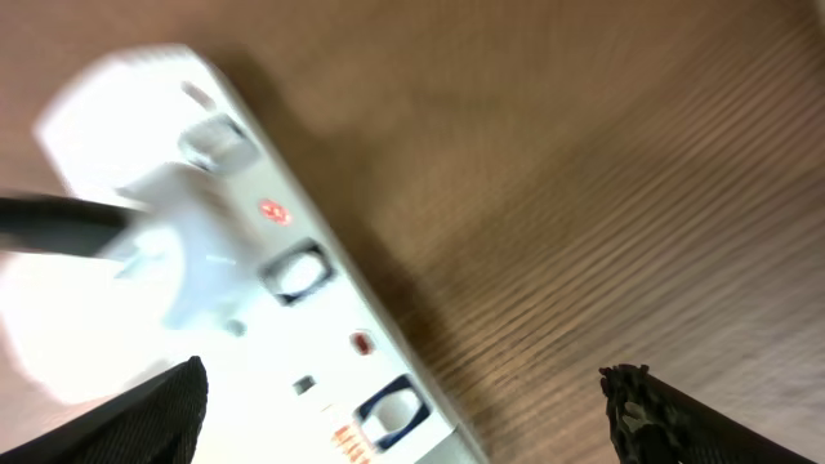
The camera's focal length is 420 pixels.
Q1. With depth held fixed, what translation aligns the gripper with the small red light @ <276, 213>? A rough figure will do. Spell it out.
A1. left: five centimetres, up: two centimetres

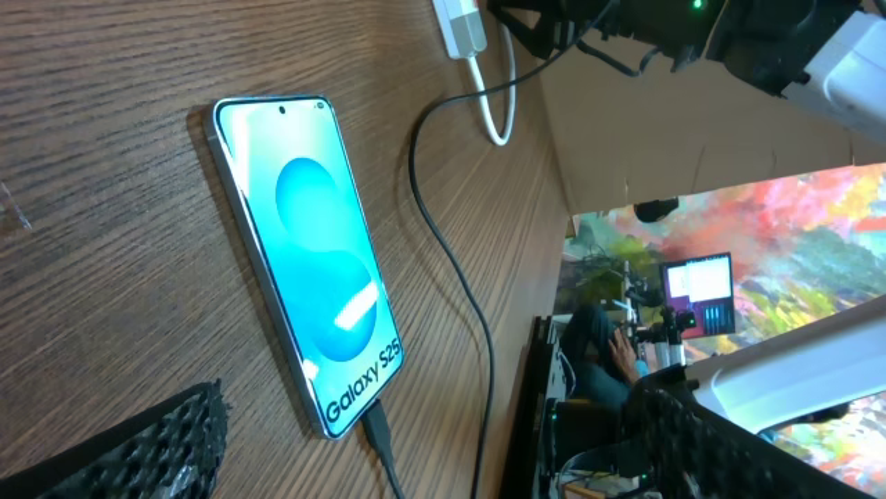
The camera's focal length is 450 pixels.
Q2. With depth held fixed, what translation aligns the gripper with the phone @ <274, 136>? A rough figure will do. Spell it out.
A2. left: seven centimetres, up: three centimetres

